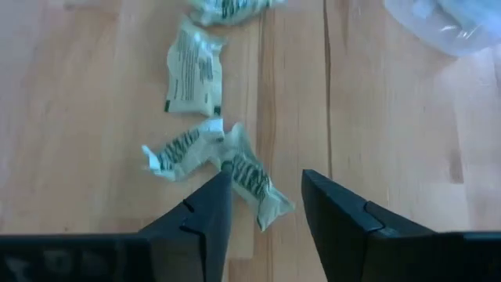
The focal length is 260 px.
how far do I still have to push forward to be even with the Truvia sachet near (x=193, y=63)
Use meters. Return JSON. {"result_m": 0.052}
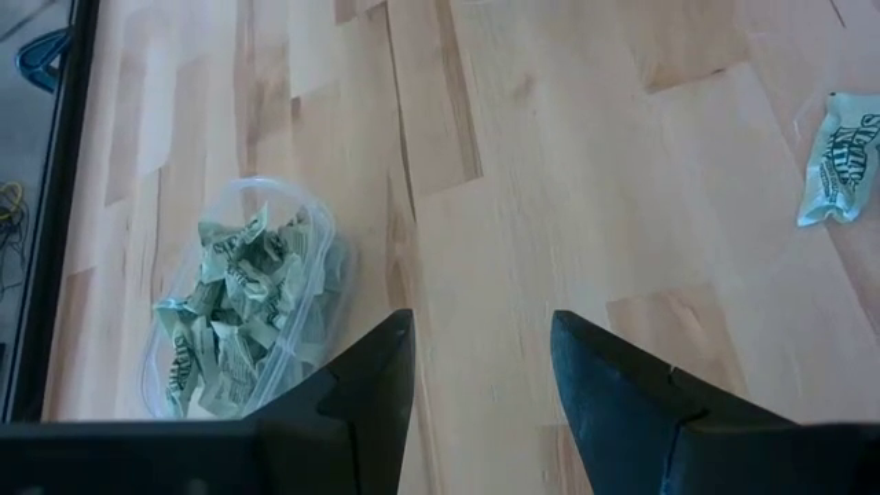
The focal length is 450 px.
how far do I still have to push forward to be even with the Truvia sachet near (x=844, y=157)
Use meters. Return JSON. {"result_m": 0.073}
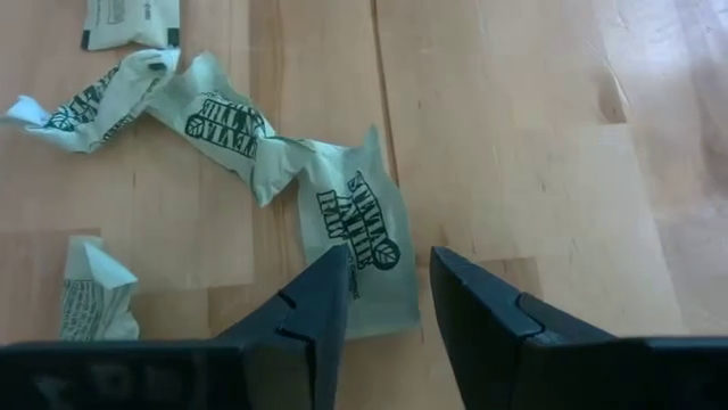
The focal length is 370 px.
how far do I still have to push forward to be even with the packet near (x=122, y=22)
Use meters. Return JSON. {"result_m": 0.034}
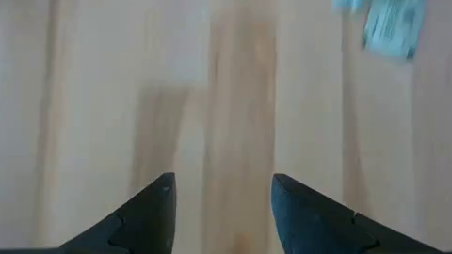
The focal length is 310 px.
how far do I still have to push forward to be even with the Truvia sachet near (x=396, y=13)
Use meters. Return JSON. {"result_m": 0.116}
